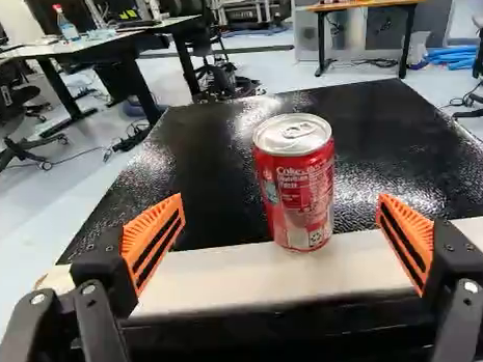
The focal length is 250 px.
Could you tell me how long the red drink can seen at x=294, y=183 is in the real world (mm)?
112
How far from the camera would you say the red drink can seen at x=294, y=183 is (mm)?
164
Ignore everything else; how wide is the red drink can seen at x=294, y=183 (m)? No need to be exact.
0.05
